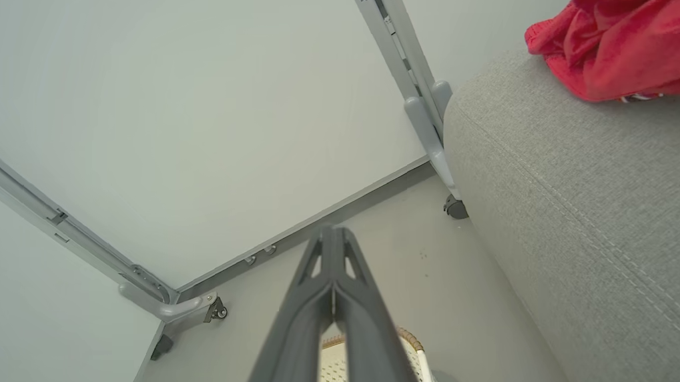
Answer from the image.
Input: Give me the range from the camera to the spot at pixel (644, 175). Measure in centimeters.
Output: I'd say 21.8 cm.
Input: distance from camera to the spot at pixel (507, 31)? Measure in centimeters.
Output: Somewhere near 71.5 cm.
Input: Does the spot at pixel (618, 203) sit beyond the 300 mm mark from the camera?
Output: nope
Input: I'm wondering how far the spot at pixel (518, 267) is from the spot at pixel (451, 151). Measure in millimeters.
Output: 201 mm
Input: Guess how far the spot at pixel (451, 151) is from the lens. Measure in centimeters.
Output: Looks like 48.7 cm.
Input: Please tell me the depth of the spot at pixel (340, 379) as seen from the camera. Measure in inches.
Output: Somewhere near 19.9 in.
